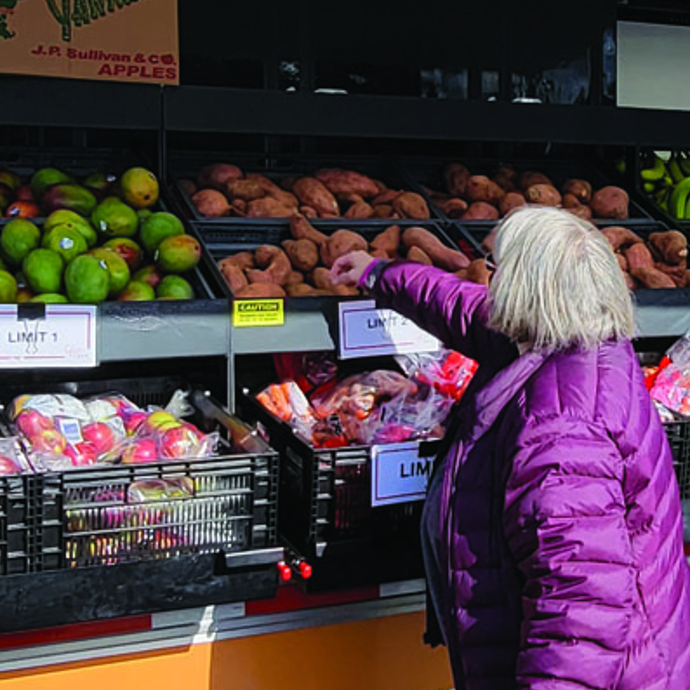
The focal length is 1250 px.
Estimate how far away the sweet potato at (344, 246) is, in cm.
370.5
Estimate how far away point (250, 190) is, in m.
3.955
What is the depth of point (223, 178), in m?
4.008
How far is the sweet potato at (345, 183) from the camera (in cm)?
416.2
